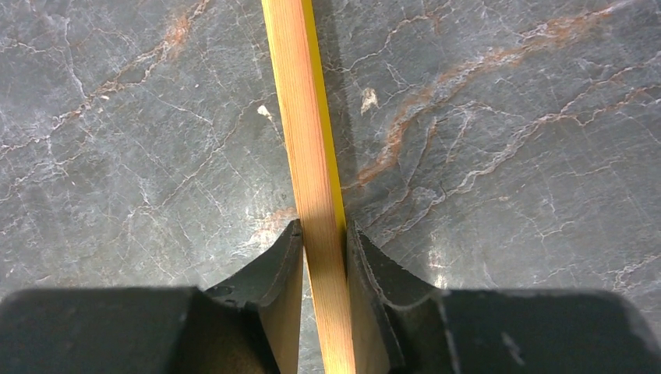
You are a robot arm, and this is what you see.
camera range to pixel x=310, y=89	13.1 cm
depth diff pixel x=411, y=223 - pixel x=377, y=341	8.1 cm
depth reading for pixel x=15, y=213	19.0 cm
